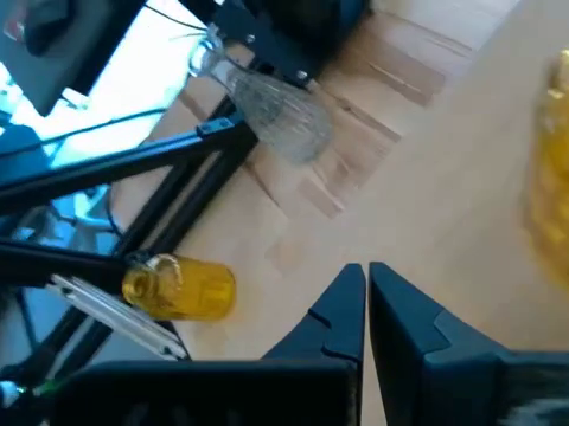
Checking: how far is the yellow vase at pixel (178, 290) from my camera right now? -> ~368 mm
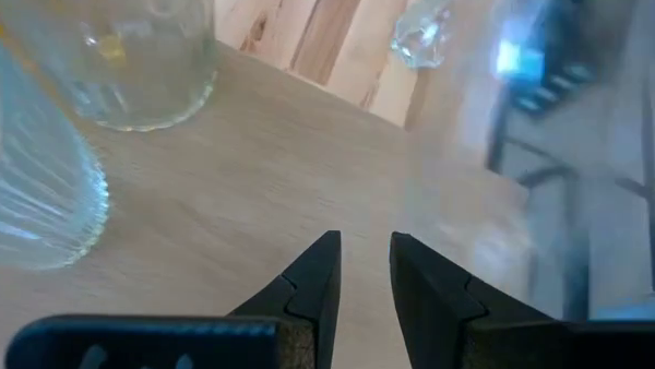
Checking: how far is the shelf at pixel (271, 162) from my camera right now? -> ~153 mm
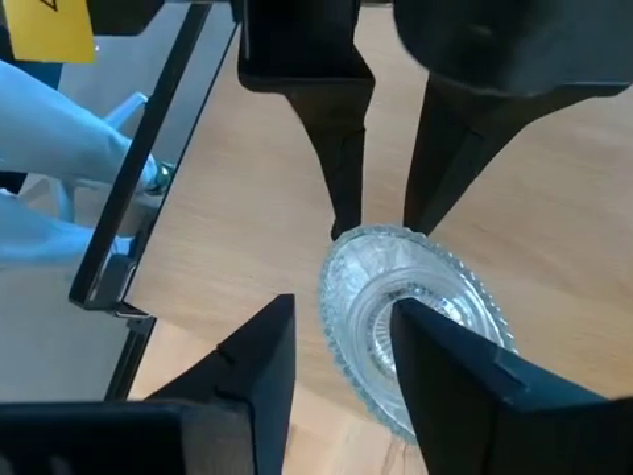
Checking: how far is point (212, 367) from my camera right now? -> ~67 mm
